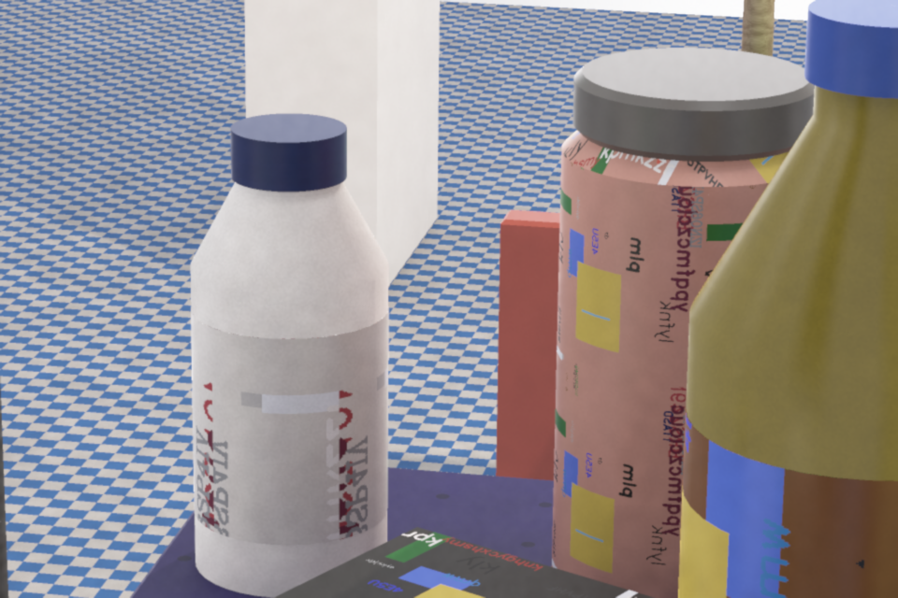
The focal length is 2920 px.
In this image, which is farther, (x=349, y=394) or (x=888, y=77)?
(x=349, y=394)

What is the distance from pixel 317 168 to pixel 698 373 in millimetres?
215

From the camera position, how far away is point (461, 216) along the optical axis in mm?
3946

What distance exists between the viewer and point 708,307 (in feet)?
1.790

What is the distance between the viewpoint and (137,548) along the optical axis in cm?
283.4

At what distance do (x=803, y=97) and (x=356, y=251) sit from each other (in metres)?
0.123

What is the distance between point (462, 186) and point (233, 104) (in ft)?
1.900

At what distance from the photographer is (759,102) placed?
0.697 metres

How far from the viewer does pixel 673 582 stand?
2.387 ft

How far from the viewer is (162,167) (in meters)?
4.165

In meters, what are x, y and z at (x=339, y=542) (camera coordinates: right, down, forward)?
(-0.029, 0.064, 0.763)

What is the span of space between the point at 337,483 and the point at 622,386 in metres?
0.086

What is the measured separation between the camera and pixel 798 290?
52.8 cm

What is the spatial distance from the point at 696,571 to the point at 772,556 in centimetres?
2.3

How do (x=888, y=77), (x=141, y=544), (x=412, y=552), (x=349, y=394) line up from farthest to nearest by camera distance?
1. (x=141, y=544)
2. (x=349, y=394)
3. (x=412, y=552)
4. (x=888, y=77)

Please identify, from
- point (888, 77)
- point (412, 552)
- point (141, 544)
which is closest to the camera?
point (888, 77)

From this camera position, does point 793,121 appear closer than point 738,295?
No

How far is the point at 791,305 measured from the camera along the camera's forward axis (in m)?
0.528

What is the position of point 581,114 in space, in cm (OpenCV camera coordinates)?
(3.2, -4.5, 71.4)

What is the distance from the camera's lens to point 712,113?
693 mm

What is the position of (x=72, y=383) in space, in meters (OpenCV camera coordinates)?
(-0.425, 0.095, 3.287)

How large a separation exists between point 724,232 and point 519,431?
2052mm

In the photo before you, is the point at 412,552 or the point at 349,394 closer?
the point at 412,552
